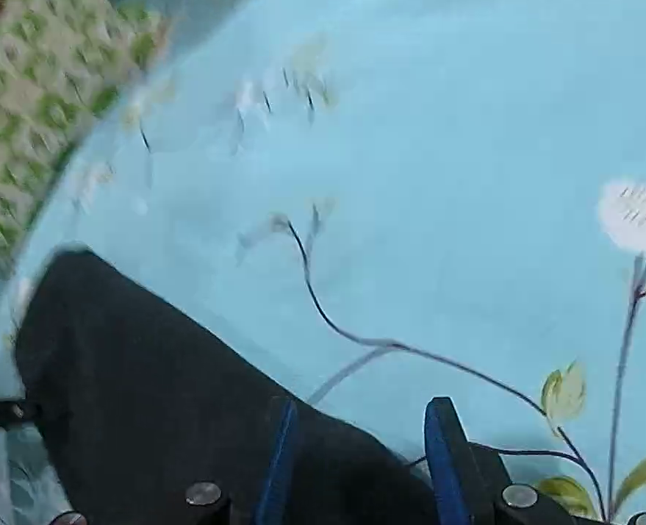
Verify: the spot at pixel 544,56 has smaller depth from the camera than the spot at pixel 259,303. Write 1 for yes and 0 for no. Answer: 1
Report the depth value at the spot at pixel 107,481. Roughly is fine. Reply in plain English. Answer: Estimated at 0.20 m.
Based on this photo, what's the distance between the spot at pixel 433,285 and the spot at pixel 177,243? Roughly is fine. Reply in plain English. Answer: Looks like 0.16 m.
